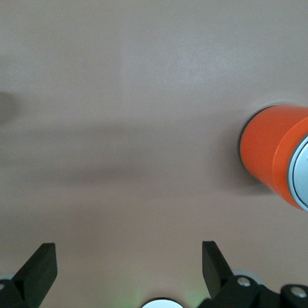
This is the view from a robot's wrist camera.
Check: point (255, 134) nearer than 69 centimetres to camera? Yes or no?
Yes
